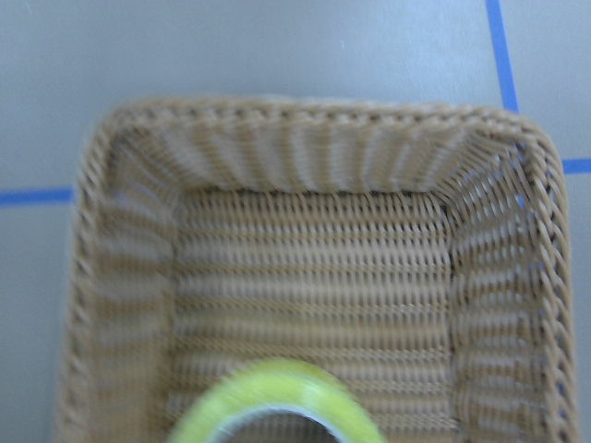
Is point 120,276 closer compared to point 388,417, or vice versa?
point 120,276

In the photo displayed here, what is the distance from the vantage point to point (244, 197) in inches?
10.85

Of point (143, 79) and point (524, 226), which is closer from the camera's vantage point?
point (524, 226)

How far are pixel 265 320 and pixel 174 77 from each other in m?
0.177

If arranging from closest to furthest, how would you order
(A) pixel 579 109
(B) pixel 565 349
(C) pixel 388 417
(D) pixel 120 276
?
1. (B) pixel 565 349
2. (D) pixel 120 276
3. (C) pixel 388 417
4. (A) pixel 579 109

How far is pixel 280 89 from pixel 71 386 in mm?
216

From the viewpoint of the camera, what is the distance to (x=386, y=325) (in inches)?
10.37

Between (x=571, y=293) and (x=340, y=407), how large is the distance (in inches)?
5.06

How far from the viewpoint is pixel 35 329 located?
273mm

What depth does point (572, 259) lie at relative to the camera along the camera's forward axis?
0.910 ft

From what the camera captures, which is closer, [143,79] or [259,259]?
[259,259]

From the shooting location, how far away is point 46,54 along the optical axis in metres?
0.299

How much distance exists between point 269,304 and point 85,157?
0.132 meters

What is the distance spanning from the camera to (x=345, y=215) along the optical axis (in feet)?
0.899

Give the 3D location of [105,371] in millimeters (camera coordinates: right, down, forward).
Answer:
(-97, 76, 220)

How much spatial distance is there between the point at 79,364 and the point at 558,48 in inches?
14.10

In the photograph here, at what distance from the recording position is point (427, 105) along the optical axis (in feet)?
0.733

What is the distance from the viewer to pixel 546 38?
0.984 feet

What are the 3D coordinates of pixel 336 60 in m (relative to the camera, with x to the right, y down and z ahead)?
(0.029, -0.113, 0.298)

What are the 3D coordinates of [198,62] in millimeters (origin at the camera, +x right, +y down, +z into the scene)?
(-68, -112, 298)

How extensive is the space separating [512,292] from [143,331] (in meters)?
0.206

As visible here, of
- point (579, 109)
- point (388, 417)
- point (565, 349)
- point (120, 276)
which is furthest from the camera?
point (579, 109)

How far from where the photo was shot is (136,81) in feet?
0.972
